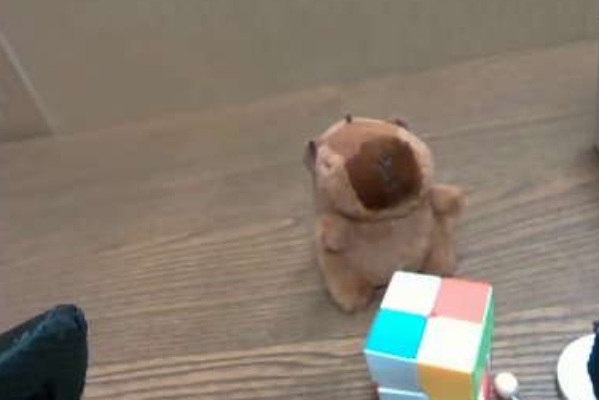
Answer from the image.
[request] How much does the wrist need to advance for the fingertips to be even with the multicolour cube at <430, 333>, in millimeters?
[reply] 100 mm
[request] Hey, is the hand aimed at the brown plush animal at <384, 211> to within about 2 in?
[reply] no
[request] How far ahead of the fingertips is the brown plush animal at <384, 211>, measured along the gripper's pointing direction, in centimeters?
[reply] 16.4 cm
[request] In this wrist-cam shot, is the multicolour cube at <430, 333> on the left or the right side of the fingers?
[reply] right
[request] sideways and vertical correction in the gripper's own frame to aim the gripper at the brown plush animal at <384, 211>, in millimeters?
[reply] right 23 mm, down 80 mm
